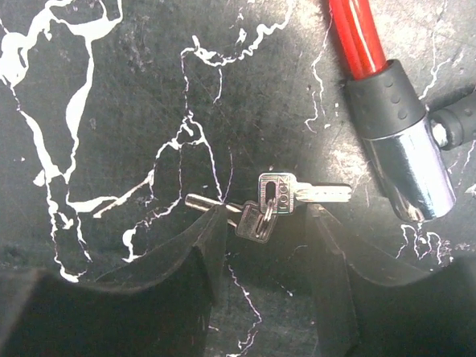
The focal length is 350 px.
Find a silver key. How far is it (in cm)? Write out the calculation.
Position in the image: (281, 188)
Opposite edges: (258, 193), (351, 193)
Size in the image = 351 − 258 = 93 px
True size ≈ 4.1 cm
Distance = focal length × true size ÷ size in the image = 350 × 4.1 ÷ 93 = 15.4 cm
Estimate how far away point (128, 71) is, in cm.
13.5
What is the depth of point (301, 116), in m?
0.14
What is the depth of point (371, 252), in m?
0.09
